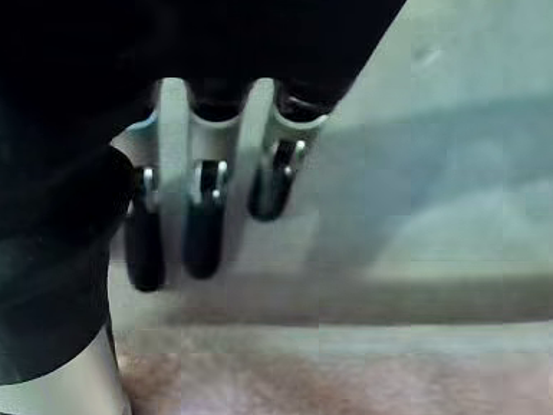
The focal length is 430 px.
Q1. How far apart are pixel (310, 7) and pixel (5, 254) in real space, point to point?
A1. 5.9 cm

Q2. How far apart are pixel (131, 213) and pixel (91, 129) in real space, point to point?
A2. 7.0 cm

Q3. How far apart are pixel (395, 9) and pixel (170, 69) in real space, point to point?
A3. 4.0 cm

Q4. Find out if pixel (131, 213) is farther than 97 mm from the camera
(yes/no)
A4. yes

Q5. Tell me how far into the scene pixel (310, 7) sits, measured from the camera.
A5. 7.0 cm

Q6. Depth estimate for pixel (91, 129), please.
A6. 5.9 cm

